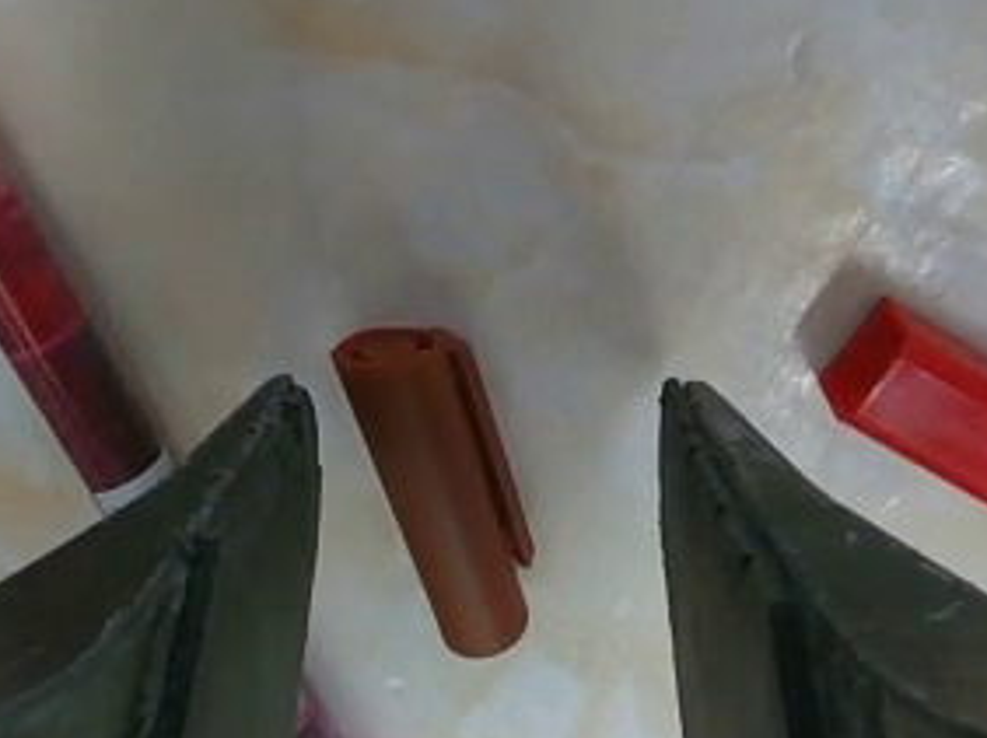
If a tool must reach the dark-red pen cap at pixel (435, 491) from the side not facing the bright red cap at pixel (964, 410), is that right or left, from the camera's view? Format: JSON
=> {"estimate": "left"}
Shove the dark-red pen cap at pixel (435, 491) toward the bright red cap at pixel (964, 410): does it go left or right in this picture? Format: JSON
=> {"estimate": "right"}
